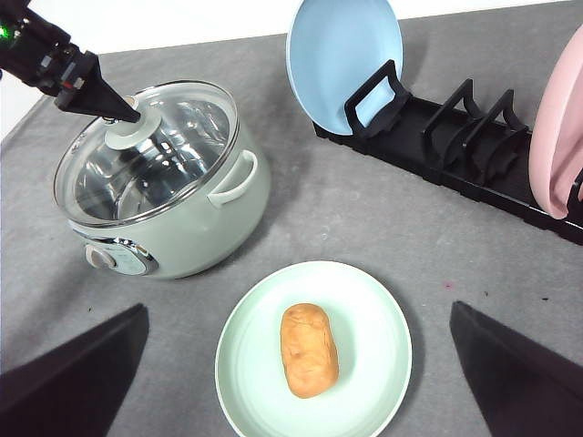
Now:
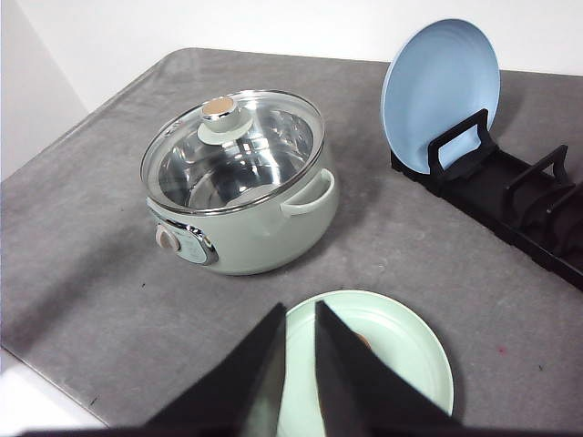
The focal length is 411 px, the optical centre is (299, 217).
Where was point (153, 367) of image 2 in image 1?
hidden
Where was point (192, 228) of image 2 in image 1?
[122, 240]
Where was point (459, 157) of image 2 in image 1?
[377, 111]
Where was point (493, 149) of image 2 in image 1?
[407, 98]
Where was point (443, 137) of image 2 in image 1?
[357, 96]
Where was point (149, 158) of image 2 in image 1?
[62, 179]
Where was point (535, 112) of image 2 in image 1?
[440, 54]
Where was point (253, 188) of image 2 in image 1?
[184, 187]
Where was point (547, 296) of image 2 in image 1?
[480, 225]
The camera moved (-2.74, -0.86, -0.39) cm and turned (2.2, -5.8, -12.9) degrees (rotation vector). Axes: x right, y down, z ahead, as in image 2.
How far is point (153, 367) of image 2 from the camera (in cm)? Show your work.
Same point in image 1: hidden, so can't triangulate
Depth ≈ 48.7 cm
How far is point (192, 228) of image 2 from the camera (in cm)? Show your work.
Same point in image 1: (122, 240)
Lens distortion: small
Corrected for the turn = (122, 240) rotated by (-2.2, 5.8, 12.9) degrees = (167, 220)
Shift in x = 167 - 192 = -25 px
Pixels from centre = 167 - 299 = -132 px
Depth = (focal length × move right - pixels from centre × move ahead) / shift = (411 × (-2.74) - (-132) × (-0.39)) / (-25) = (-1126.14 - 51.48) / (-25) = -1177.62 / (-25) = 47.1 cm
